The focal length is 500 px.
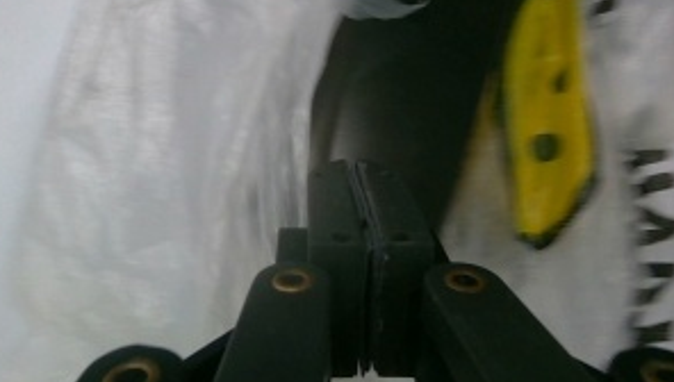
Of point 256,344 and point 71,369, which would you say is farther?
point 71,369

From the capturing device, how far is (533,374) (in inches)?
2.16

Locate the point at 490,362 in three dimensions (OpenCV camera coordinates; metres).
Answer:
(0.017, 0.019, 0.057)

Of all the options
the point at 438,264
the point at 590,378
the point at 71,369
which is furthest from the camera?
the point at 71,369

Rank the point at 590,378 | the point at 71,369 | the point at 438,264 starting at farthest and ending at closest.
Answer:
1. the point at 71,369
2. the point at 438,264
3. the point at 590,378

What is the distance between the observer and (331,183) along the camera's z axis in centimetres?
10.2

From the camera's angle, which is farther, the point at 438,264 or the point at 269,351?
the point at 438,264

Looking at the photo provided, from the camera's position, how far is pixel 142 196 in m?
0.188

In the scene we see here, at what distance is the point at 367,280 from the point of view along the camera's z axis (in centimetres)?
8.3

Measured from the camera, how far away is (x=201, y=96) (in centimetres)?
19.7

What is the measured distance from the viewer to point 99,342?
0.167m

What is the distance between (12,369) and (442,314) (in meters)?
0.163

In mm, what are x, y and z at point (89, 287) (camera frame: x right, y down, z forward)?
(-90, 35, 174)

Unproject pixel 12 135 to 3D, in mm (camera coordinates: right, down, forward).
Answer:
(-137, -24, 198)

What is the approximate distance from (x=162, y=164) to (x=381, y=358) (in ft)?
0.451

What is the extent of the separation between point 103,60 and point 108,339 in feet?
0.406

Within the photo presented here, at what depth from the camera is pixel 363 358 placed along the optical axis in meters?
0.084

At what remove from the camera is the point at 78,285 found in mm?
174

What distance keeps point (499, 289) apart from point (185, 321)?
0.423 feet

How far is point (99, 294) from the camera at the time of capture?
173mm

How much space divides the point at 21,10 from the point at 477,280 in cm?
25.3

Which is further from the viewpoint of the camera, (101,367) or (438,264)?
(438,264)

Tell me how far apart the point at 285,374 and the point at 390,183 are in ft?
0.167
